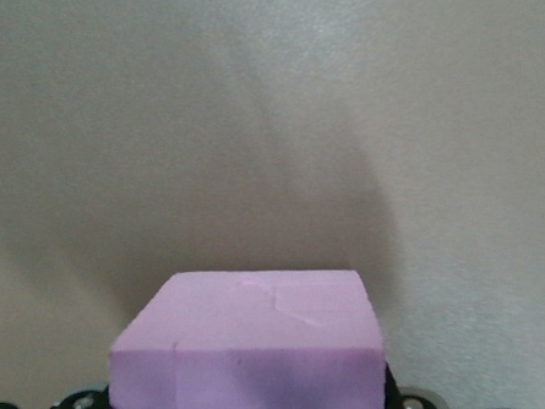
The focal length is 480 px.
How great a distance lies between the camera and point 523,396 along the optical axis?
0.169m

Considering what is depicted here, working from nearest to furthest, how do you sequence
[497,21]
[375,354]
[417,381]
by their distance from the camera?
[375,354] → [497,21] → [417,381]

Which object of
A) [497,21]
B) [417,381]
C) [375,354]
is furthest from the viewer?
[417,381]

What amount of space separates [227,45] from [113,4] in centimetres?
4.2

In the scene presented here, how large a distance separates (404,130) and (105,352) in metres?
0.137

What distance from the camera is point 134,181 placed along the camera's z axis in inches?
6.75

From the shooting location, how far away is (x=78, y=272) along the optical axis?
17.9 cm

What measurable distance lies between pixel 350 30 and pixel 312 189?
55 millimetres

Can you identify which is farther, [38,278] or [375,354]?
[38,278]

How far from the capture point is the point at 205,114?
0.542 feet

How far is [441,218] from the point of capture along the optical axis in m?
0.163

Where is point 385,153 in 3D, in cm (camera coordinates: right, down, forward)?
(3.9, -1.7, 16.1)

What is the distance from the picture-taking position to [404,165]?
0.161 meters

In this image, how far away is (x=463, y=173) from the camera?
16.0cm

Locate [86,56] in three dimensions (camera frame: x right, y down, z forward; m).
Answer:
(-0.065, -0.052, 0.166)

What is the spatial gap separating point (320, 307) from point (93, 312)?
3.79 inches

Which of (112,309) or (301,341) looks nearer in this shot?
(301,341)

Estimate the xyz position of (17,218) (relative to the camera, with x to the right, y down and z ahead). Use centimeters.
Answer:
(-9.4, 0.5, 17.8)

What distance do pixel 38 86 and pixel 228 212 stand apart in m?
0.081

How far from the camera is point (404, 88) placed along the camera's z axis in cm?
15.7

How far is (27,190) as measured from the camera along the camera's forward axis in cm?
17.6

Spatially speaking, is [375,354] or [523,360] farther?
[523,360]

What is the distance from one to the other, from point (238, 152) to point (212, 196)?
0.72 inches
